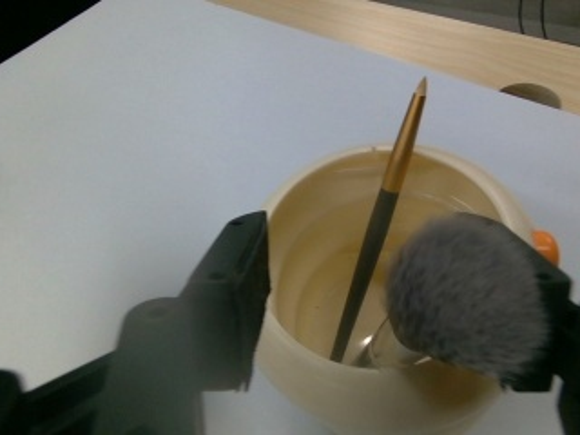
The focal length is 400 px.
How far does the spot at pixel <566, 124> lie from the point of view of this shot (cm)? Leave out the unit.
=> 25
Distance of the spot at pixel <243, 38> from the lens (cm)? Leave out the unit.
=> 40
When you look at this picture and think about how far things are from the camera, which would you say is nearer, the spot at pixel <124, 29> or the spot at pixel <24, 276>?
=> spot at pixel <24, 276>
